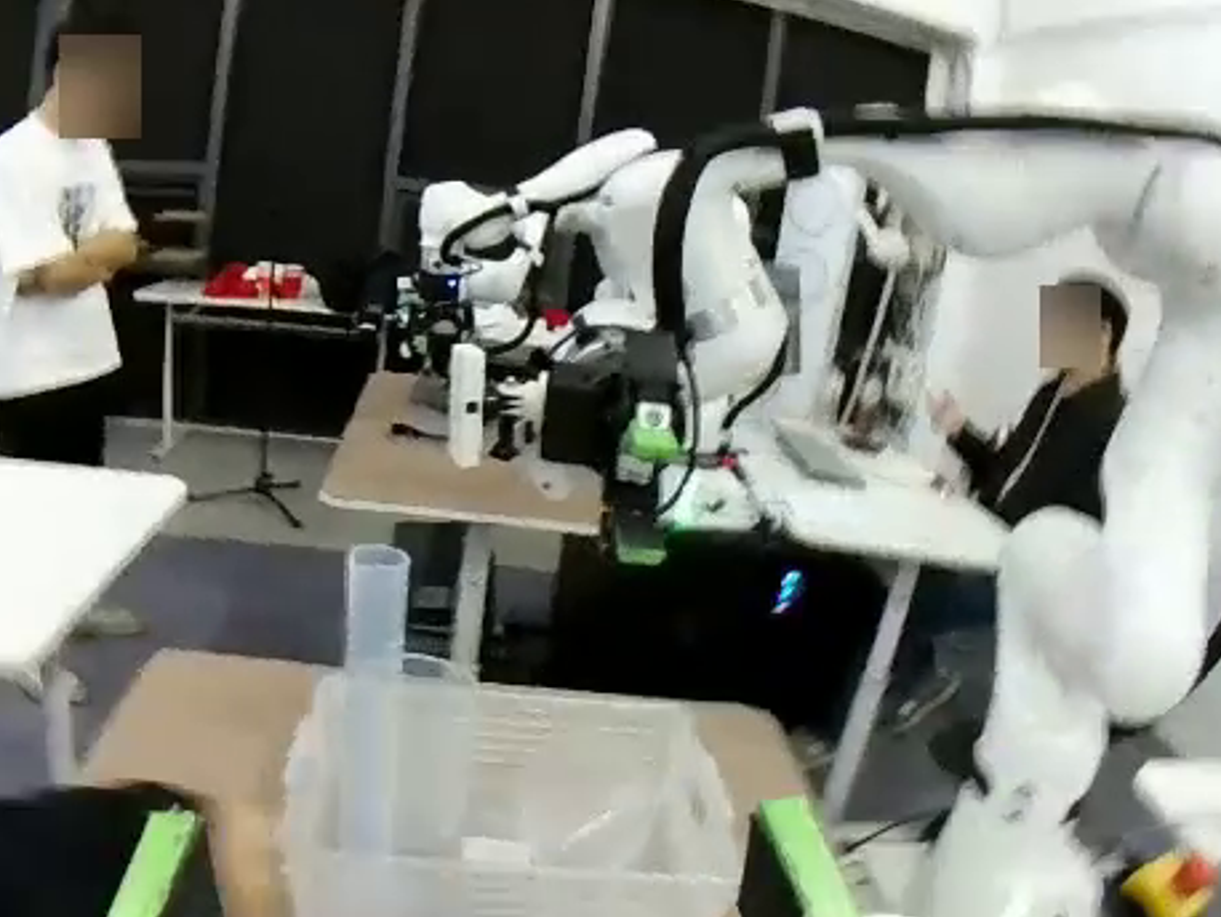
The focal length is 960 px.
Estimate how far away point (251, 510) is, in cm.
403.9
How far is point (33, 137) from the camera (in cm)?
184.5
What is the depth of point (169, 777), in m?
0.710
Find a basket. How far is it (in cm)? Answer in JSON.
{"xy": [555, 822], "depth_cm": 71.4}
